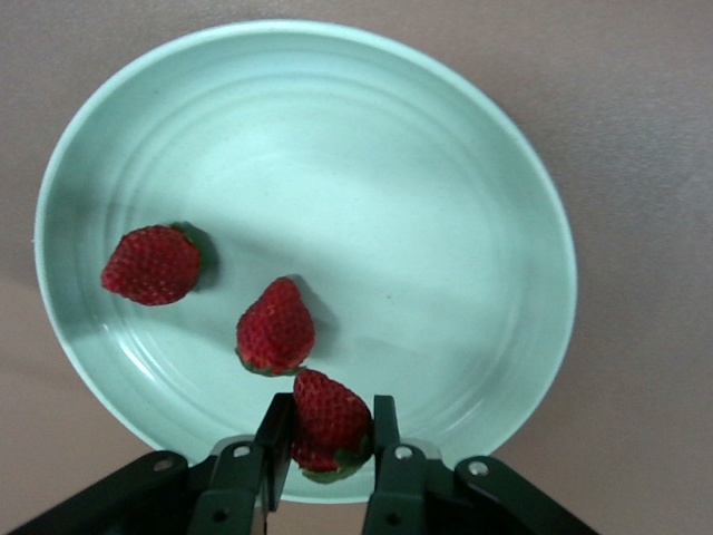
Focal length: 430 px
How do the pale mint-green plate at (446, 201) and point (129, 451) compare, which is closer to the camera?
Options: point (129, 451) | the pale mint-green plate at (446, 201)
the pale mint-green plate at (446, 201)
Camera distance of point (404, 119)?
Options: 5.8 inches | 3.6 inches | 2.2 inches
5.8 inches
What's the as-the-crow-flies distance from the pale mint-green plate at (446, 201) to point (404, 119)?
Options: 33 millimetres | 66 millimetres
33 millimetres
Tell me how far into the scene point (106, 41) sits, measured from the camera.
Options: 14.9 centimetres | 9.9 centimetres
14.9 centimetres
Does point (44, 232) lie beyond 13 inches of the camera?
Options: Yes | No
No
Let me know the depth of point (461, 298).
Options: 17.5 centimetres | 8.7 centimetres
17.5 centimetres
